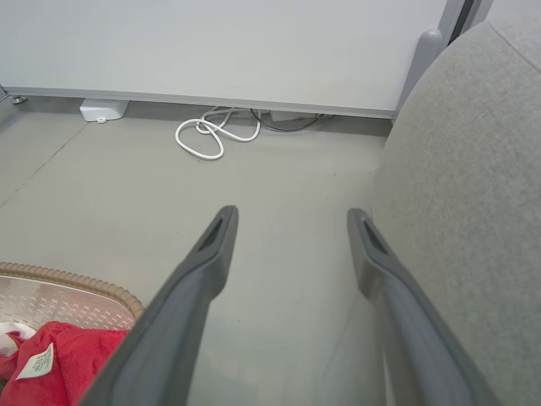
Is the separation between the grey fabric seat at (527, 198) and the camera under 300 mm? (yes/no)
yes
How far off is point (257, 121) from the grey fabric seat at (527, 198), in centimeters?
My estimate is 62.6 cm.
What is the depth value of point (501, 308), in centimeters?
Somewhere near 11.1 cm.
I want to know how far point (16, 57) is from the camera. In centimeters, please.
Looks like 61.1 cm.
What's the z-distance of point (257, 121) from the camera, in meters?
Depth: 0.687 m.
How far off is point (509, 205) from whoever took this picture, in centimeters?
Its depth is about 12.1 cm.
